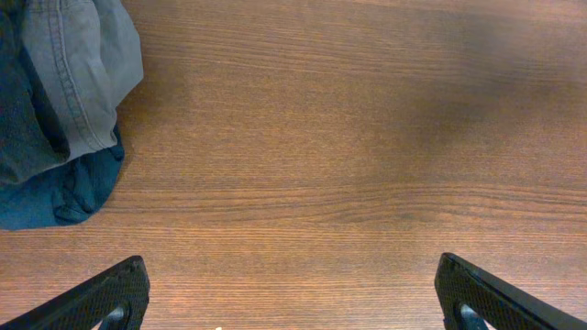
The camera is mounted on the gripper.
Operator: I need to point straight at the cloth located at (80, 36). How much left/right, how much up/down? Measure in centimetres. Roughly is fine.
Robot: 17 to the left and 6 up
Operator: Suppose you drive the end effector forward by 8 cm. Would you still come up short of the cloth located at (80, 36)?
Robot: Yep.
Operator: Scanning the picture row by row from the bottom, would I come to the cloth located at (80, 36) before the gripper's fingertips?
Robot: Nope.
